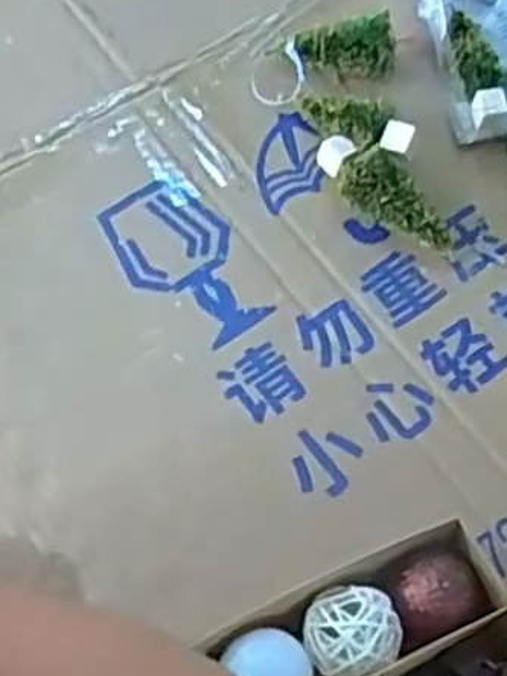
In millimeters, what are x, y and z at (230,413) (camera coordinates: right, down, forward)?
(-11, 37, 475)

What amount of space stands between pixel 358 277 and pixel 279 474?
115 mm

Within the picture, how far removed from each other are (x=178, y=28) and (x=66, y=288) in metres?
0.174

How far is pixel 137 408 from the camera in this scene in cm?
47.4

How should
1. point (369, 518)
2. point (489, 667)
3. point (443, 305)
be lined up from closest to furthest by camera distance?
point (489, 667) < point (369, 518) < point (443, 305)

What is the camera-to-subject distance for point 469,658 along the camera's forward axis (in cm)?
40.5

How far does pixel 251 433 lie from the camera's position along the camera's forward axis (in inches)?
18.52

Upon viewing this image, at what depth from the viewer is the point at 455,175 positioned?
53.1cm

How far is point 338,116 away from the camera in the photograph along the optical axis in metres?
0.525

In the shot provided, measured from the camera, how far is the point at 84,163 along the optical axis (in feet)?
1.758

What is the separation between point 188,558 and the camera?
17.31 inches

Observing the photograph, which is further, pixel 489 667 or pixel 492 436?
pixel 492 436

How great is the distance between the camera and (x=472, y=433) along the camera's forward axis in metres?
0.470

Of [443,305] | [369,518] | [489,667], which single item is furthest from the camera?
[443,305]

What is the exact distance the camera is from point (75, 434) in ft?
1.527

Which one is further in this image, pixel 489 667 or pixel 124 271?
pixel 124 271

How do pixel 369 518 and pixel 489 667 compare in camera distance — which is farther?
pixel 369 518

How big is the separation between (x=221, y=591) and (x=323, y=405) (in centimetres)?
10.4

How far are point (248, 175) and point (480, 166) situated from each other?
4.86 inches

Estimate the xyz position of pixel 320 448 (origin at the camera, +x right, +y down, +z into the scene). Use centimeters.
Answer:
(3.2, 5.3, 46.7)

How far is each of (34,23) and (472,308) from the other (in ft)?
0.960

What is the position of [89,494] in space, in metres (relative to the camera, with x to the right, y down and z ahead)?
(-0.077, 0.073, 0.453)

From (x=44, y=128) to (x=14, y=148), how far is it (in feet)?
0.064
